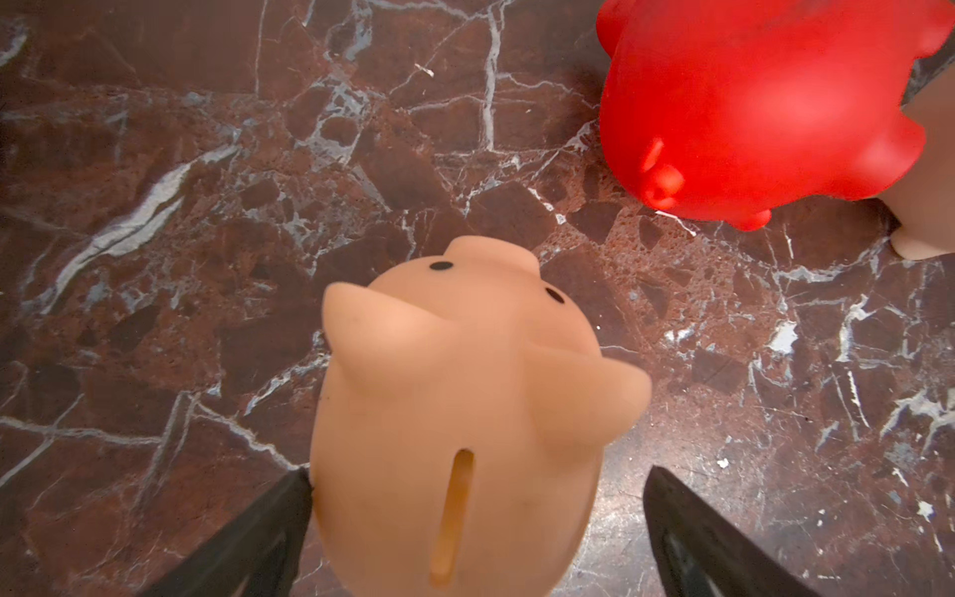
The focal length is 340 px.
Left or right: which way must the jaws travel to line up with the red piggy bank seen at (751, 115)? right
What advance is still needed to bring the fingertips level with the red piggy bank seen at (751, 115) (mm)? 68
I'm the arm. In my wrist camera, how far is the peach-tan plastic piggy bank seen at (475, 405) above or below where I'm pointing (mm)? Positive means up. 31
In camera terms, does the TCP go up or down to point at the red piggy bank seen at (751, 115)? up
